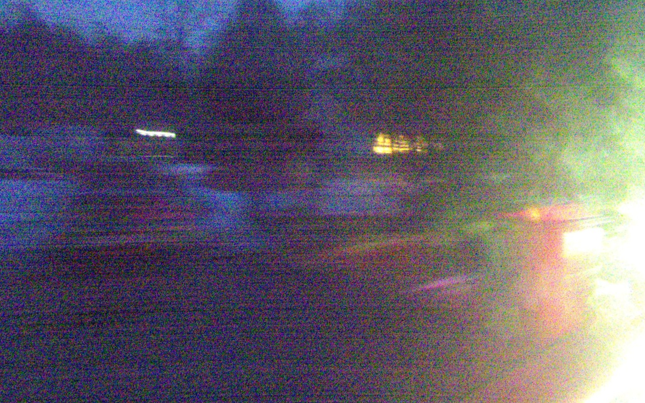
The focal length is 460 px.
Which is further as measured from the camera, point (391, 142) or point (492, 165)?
point (492, 165)

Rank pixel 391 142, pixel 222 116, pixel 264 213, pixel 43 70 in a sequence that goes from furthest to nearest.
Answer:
pixel 43 70 > pixel 222 116 > pixel 264 213 > pixel 391 142

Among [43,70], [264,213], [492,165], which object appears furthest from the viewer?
[43,70]

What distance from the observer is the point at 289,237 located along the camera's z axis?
22.6 ft

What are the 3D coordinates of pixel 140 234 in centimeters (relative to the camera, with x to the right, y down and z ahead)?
(-219, 37, 556)

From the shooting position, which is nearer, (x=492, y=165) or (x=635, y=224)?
(x=492, y=165)

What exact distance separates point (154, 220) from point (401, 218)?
4706mm

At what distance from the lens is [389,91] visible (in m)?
7.84

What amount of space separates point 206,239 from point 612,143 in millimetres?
11116

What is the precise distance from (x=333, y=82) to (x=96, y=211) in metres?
3.93

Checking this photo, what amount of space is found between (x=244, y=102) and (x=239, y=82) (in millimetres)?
812

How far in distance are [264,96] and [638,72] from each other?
10005 millimetres

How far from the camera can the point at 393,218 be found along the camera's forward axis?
886cm

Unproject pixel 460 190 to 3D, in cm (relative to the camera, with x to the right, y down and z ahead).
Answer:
(253, -19, 826)

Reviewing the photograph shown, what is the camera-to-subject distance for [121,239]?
547cm

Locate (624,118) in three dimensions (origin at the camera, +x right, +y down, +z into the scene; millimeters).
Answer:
(8250, -2181, 12101)

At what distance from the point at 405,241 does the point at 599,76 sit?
765 cm

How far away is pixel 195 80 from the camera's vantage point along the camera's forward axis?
798 inches

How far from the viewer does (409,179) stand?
7.83 m

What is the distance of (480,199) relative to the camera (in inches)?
341

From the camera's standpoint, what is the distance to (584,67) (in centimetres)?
1214

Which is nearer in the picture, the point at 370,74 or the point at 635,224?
the point at 370,74

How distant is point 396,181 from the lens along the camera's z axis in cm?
728
